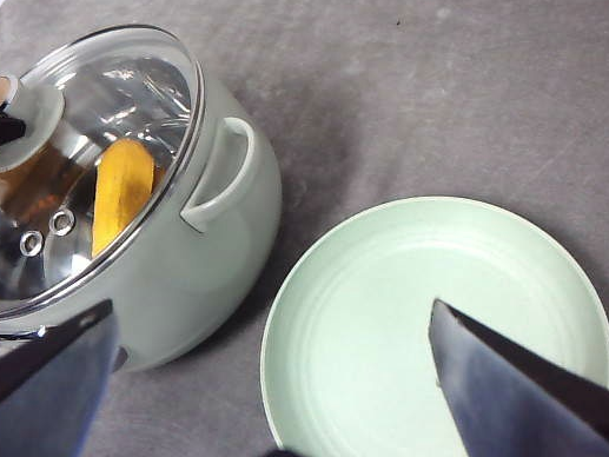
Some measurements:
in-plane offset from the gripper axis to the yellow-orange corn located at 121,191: 11.6 cm to the left, 6.1 cm down
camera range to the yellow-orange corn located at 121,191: 40.6 cm
